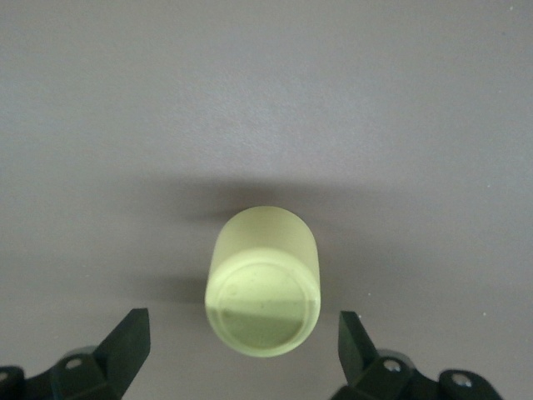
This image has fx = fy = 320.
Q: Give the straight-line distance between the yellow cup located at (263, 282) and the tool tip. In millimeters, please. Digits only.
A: 26
